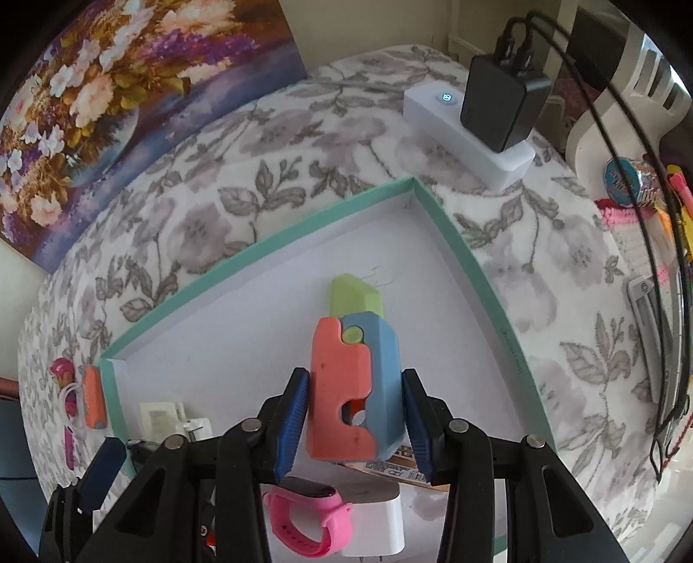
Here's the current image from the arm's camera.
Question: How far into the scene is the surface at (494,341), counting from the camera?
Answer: Measured from the camera, the surface at (494,341) is 13.8 centimeters away.

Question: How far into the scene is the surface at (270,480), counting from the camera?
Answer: Measured from the camera, the surface at (270,480) is 6.6 centimeters away.

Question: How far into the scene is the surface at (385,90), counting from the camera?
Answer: Measured from the camera, the surface at (385,90) is 21.0 centimeters away.

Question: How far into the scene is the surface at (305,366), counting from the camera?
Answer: Measured from the camera, the surface at (305,366) is 15.7 centimeters away.

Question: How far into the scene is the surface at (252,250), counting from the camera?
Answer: Measured from the camera, the surface at (252,250) is 15.0 centimeters away.

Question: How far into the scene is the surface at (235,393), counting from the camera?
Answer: Measured from the camera, the surface at (235,393) is 15.9 centimeters away.

